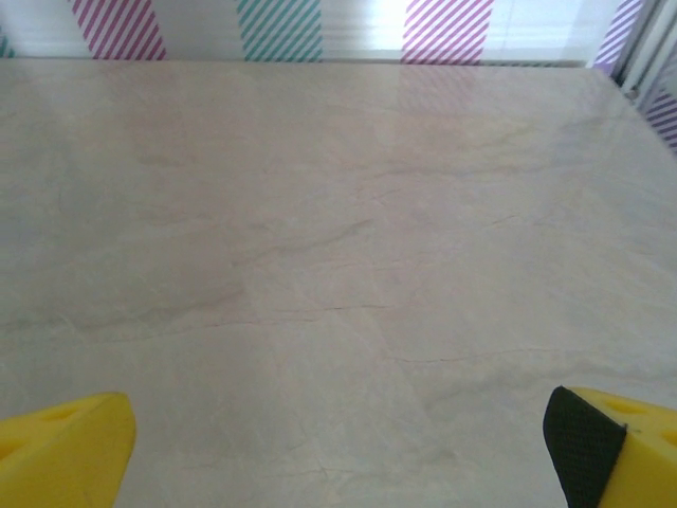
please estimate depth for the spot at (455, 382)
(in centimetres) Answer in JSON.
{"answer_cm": 20.2}
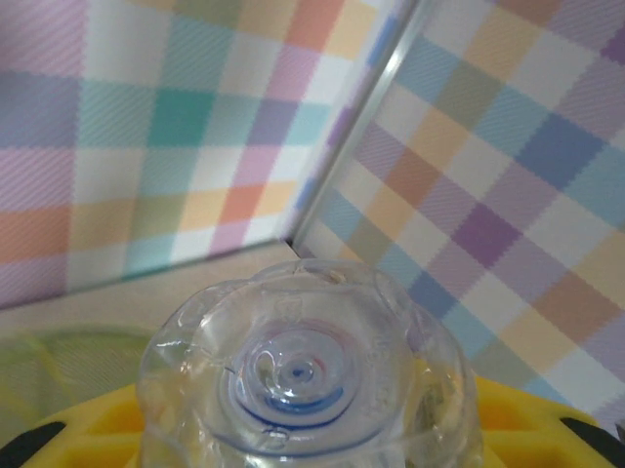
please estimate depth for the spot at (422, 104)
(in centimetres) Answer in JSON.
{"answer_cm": 71.4}
